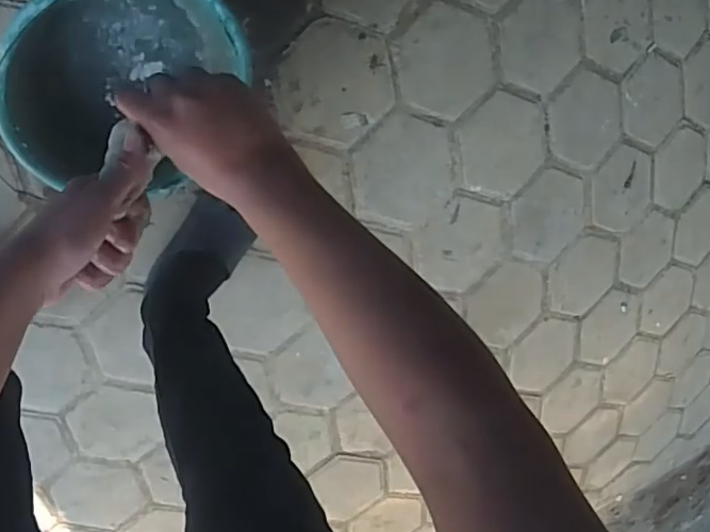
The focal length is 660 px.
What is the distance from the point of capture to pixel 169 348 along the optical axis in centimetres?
86.1

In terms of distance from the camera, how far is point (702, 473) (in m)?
2.226

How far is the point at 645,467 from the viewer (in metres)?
1.906

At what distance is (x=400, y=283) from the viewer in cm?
41.6

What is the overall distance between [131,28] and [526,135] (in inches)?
29.27

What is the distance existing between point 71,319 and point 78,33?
1.620 feet

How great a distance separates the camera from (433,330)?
393 mm

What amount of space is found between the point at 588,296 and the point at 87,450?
1124 millimetres

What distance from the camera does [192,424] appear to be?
28.57 inches

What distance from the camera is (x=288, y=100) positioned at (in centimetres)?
99.3

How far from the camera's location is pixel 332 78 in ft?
3.277

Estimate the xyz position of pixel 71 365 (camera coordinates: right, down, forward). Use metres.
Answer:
(-0.485, 0.178, 1.050)

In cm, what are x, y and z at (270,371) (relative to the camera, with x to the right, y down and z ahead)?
(-15.3, 19.5, 120.2)

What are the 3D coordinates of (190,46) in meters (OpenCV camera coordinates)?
(-0.205, -0.288, 0.801)

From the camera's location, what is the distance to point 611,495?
190.5cm
